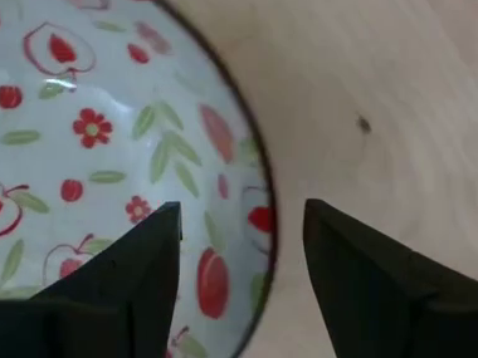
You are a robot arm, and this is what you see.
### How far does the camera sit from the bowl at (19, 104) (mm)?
127

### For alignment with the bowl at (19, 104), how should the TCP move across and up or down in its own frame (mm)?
66 left, 23 up

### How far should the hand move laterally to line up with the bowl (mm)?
66 left

